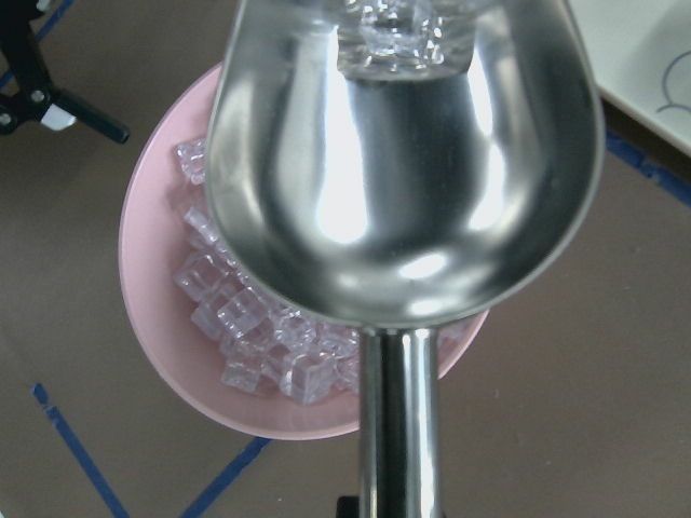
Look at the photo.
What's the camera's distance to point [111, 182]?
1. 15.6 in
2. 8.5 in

1.

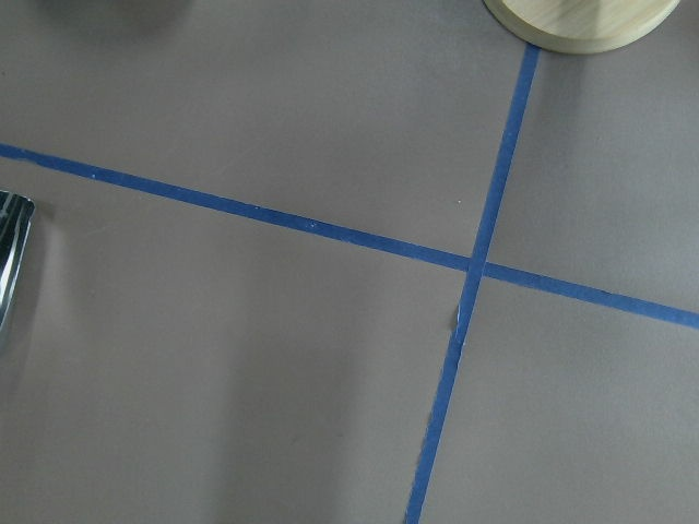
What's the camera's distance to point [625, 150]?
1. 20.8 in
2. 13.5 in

2.

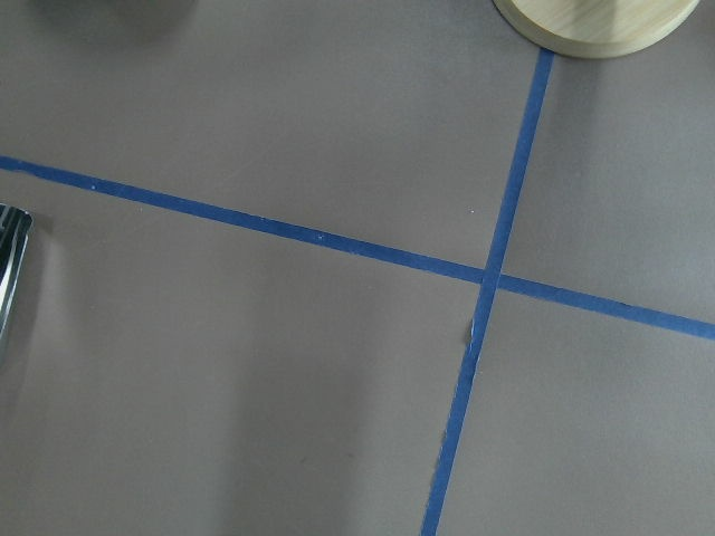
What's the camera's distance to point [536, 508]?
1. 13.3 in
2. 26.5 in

1.

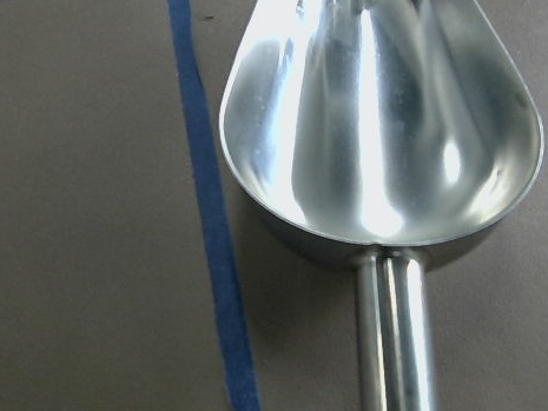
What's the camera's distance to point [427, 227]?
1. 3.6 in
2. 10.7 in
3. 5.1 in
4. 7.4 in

4.

